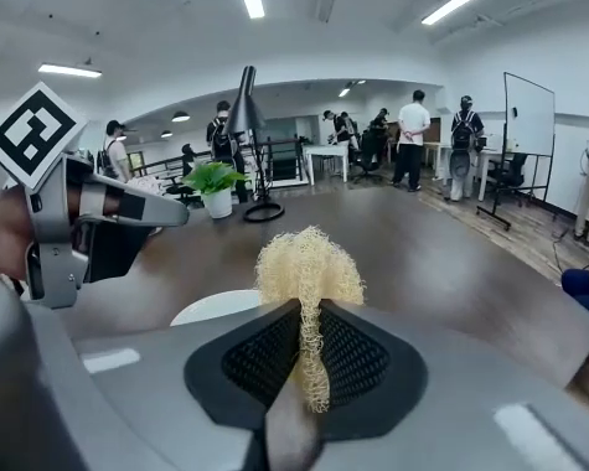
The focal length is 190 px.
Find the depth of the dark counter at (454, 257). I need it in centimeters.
27.6 centimeters
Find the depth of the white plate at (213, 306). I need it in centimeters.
26.5 centimeters
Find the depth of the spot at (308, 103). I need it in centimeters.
387.7 centimeters
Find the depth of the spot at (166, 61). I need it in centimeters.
249.8 centimeters
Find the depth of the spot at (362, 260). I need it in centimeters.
32.6 centimeters
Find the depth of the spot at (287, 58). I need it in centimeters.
264.8 centimeters
